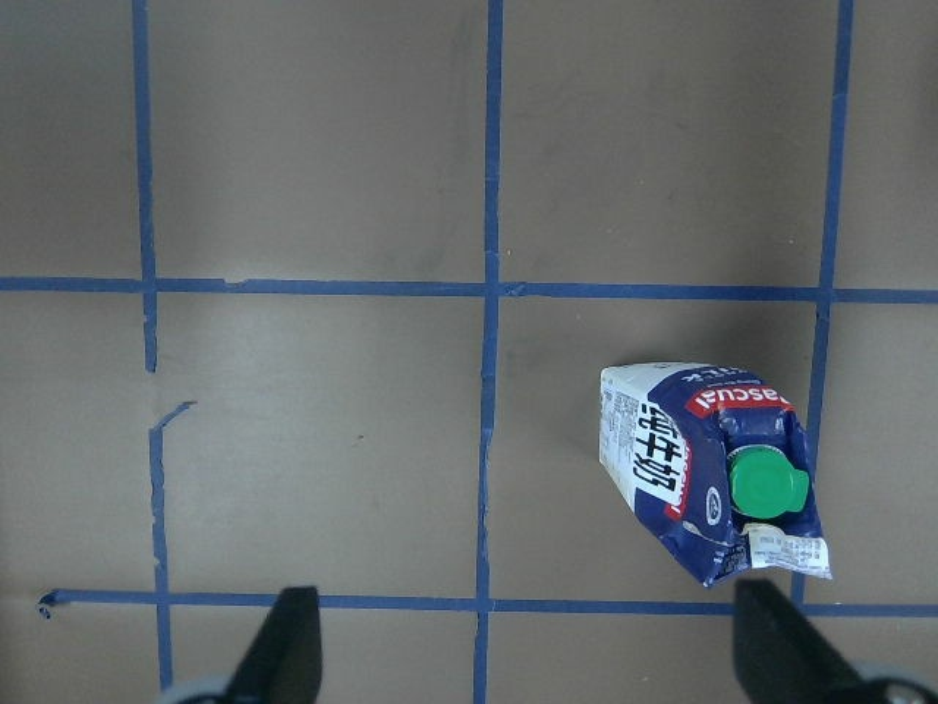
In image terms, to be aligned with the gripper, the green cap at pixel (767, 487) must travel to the left.
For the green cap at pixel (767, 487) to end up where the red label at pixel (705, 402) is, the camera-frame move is 2.1 centimetres to the left, 3.7 centimetres up and 2.2 centimetres forward.
